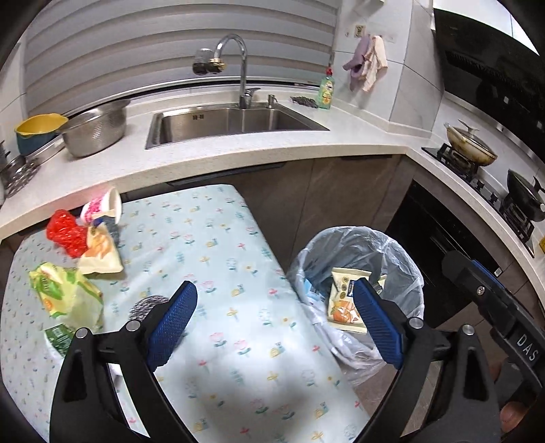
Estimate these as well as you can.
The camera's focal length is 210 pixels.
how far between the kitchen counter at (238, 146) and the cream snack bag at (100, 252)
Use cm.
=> 36.8
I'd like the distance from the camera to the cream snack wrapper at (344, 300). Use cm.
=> 41.0
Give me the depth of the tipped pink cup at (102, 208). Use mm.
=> 304
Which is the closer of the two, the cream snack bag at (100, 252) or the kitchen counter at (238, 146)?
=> cream snack bag
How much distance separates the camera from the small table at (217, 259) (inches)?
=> 12.3
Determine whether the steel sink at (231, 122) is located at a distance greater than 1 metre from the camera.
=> Nope
